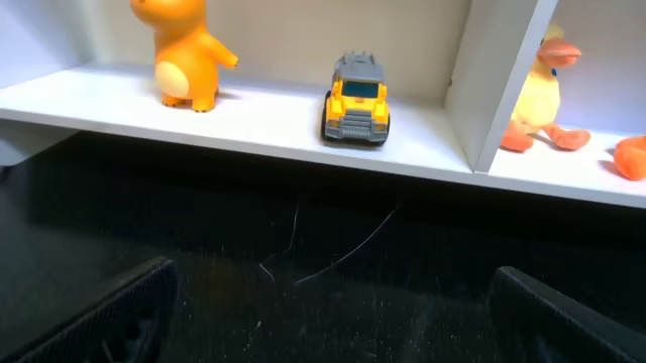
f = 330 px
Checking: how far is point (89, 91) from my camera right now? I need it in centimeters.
39.6cm or so.
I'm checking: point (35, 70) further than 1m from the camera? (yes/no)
No
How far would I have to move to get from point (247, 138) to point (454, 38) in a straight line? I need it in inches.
Roughly 11.1in in a straight line.
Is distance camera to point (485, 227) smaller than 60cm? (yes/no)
Yes
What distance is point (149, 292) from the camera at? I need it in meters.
It's 0.084m away.
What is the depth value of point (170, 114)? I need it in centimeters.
Point (170, 114) sits about 35.0cm away.
